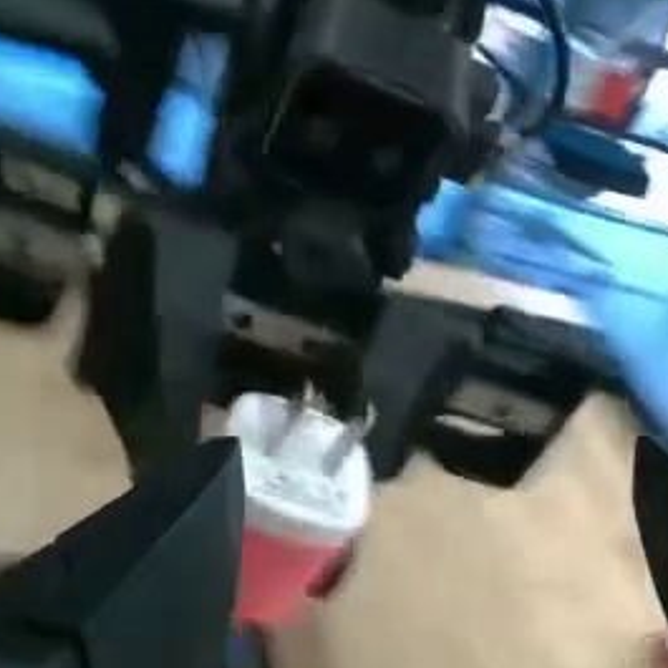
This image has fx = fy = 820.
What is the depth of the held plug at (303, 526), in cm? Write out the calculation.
Physical size ~ 3.8 cm
Edges: (295, 397), (308, 596)
Size in pixels = sqrt((308 - 295)**2 + (596 - 397)**2) = 199 px
Distance = focal length * physical size / size in pixels = 820 * 3.8 / 199 = 15.7 cm
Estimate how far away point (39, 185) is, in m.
0.206
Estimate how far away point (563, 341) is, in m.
0.237
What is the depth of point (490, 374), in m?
0.233
